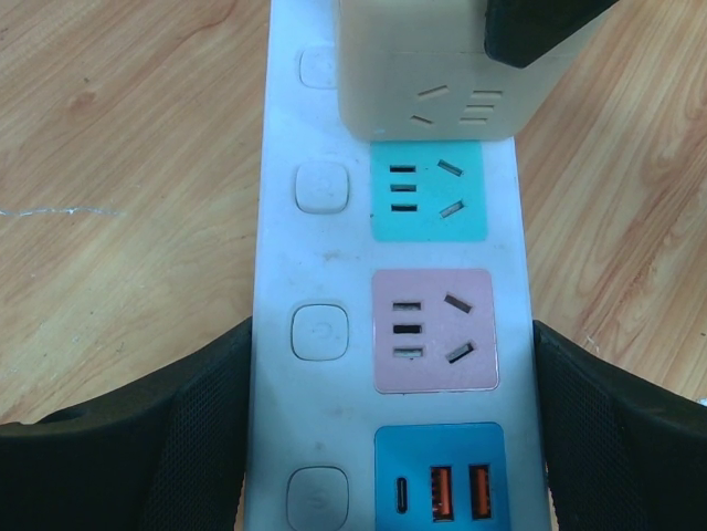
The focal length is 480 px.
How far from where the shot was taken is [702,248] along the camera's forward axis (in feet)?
0.55

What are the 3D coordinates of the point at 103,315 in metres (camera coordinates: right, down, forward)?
(-0.080, 0.016, 0.161)

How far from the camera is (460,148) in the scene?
142mm

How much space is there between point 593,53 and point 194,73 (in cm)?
16.1

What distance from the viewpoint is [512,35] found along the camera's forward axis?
0.09 m

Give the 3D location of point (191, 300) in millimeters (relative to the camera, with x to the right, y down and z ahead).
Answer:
(-53, 11, 163)

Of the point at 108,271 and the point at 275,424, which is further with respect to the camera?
the point at 108,271

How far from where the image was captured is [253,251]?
0.548ft

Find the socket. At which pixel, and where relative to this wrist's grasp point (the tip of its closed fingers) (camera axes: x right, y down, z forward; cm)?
(280,254), offset (-3.5, -2.3, -1.3)

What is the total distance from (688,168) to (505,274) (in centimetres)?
10.9

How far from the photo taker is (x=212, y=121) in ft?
0.59

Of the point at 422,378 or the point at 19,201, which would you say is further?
the point at 19,201

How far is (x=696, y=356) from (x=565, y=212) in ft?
0.23

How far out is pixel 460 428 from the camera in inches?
4.75

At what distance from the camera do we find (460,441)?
0.393 feet

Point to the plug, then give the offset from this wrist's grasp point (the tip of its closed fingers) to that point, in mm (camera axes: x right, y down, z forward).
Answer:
[423, 68], offset (1, -65, -41)

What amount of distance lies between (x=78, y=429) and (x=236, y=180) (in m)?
0.12

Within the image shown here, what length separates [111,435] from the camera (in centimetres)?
7.2

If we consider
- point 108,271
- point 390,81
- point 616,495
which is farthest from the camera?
point 108,271
